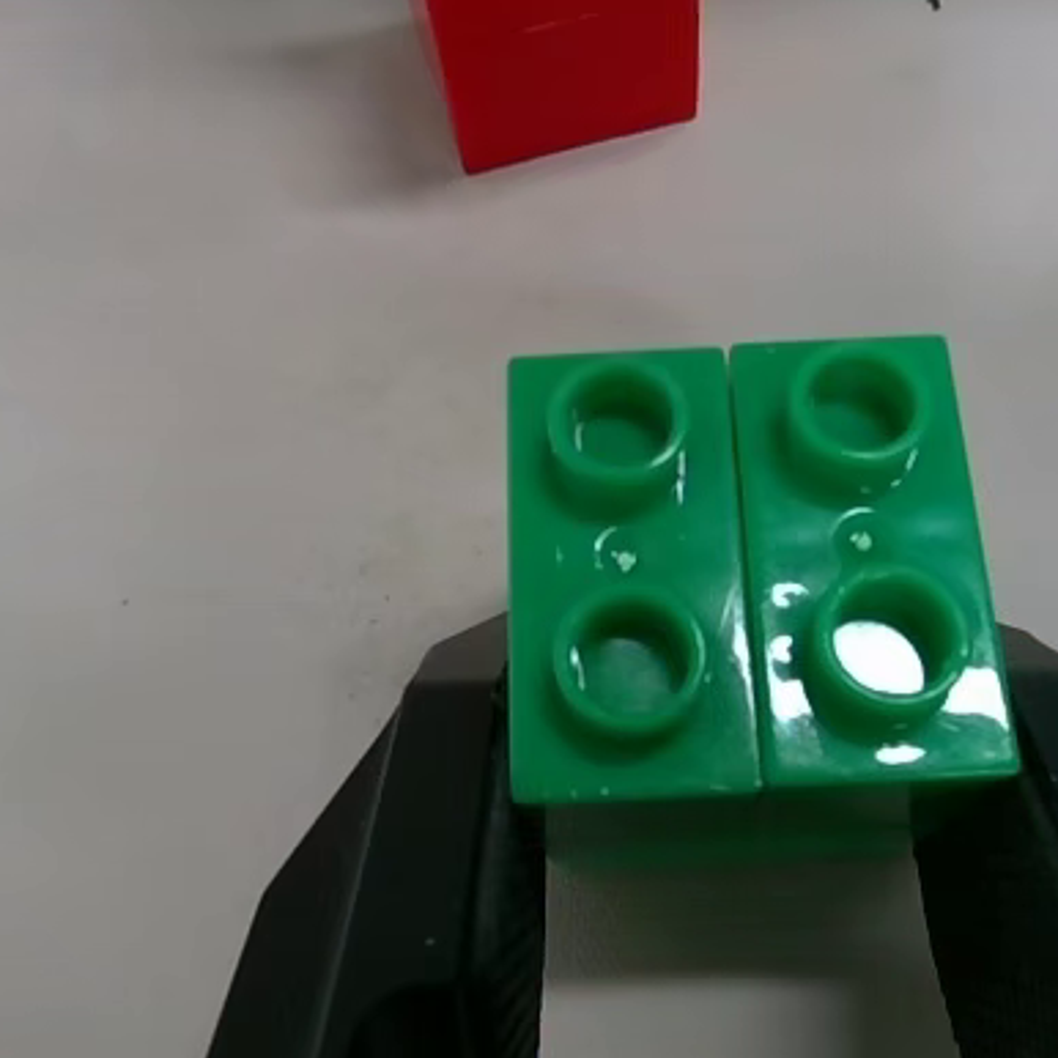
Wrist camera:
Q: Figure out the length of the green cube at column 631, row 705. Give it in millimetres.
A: It's 32 millimetres long.
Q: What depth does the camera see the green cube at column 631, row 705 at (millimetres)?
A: Its depth is about 72 millimetres.
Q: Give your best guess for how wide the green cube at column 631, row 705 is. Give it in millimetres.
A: Best guess: 16 millimetres.
